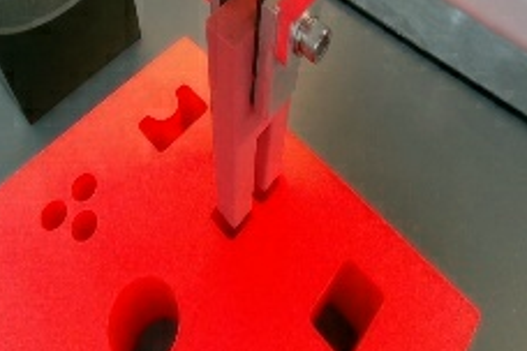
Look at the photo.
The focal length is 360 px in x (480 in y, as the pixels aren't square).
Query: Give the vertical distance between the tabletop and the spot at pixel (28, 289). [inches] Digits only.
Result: 2.0
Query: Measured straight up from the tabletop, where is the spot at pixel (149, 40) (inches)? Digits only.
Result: 0.0
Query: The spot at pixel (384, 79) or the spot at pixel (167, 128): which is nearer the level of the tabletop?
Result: spot at pixel (384, 79)
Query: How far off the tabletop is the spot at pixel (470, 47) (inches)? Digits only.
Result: 0.7
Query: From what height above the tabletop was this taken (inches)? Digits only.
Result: 9.0
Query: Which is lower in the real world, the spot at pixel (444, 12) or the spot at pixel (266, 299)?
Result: spot at pixel (444, 12)
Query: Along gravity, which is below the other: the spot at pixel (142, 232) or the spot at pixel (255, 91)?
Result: spot at pixel (142, 232)
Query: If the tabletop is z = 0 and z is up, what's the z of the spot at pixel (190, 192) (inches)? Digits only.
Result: 2.0
